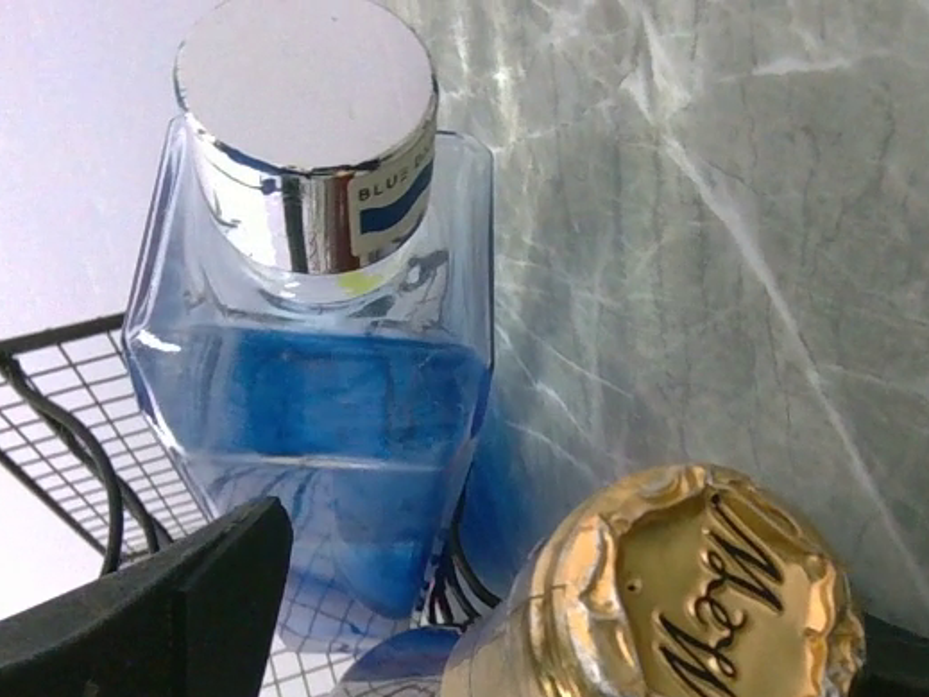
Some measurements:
How far from the camera would you say the silver cap is, in centimetres? Tell me briefly. Roughly 10.1 cm from the viewpoint.
Which way is the gold-capped bottle from the fingertips, left or right, and how far, in centimetres? Tell me briefly. About 1.9 cm to the right.
Determine the left-right offset of the silver cap from the fingertips. I need it in centimetres. Tell me briefly. Close to 1.9 cm to the left.
